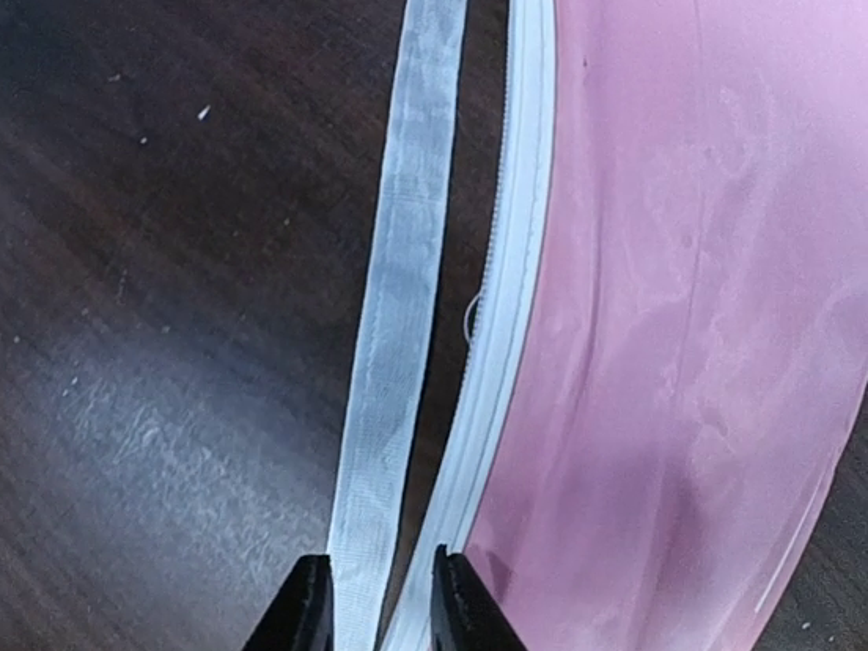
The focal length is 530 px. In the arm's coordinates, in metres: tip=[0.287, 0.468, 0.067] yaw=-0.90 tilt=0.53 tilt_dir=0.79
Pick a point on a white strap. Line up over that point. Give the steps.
White strap: pixel (398, 312)
Going straight down, the gripper lands at: (393, 506)
Error right in the image ≈ 0.003 m
Error up in the image ≈ 0.055 m
Image right, in the arm's axes = (cos(yaw), sin(yaw)) = (cos(-0.90), sin(-0.90)) = (0.622, -0.783)
Image up, in the arm's axes = (-sin(yaw), cos(yaw)) = (0.783, 0.622)
Move = error right × image right + error up × image up = 0.003 × (0.622, -0.783) + 0.055 × (0.783, 0.622) = (0.045, 0.032) m
Goal = tip + move = (0.287, 0.468) + (0.045, 0.032) = (0.332, 0.500) m
Length of the move = √(0.045² + 0.032²) = 0.055 m
Lined up before moving (within 0.02 m)? 0.055 ≥ 0.02, so no
